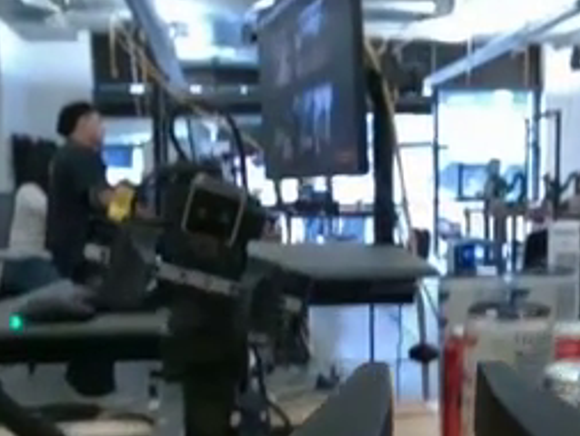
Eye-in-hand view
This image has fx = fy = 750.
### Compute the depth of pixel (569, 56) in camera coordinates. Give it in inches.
About 190.6 inches

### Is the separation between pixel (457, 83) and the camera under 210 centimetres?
No

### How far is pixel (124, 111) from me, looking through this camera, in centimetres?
About 488.2 centimetres

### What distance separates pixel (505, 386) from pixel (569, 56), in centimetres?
About 521.0 centimetres

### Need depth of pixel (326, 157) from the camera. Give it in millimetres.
About 1297 millimetres

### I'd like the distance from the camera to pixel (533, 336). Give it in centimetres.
About 44.2 centimetres

